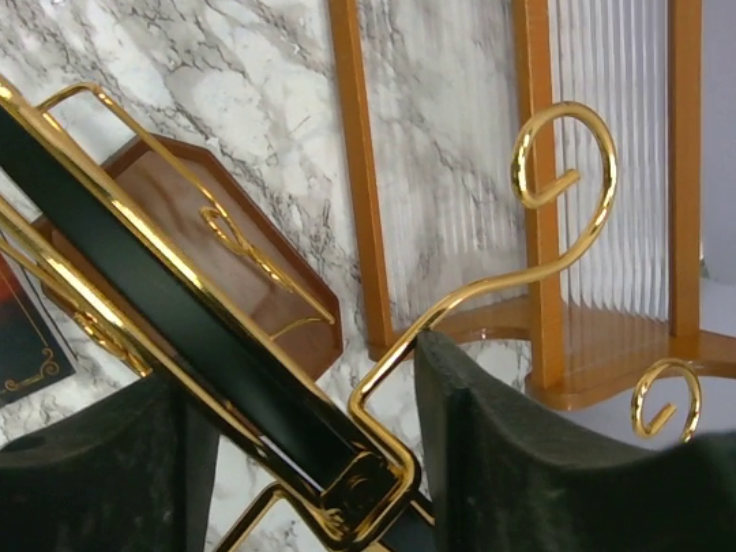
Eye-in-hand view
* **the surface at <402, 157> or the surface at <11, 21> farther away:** The surface at <402, 157>.
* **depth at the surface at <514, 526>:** 2.7 inches.
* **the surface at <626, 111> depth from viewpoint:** 19.0 inches.
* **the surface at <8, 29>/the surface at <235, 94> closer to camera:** The surface at <8, 29>.
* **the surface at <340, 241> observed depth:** 16.5 inches.
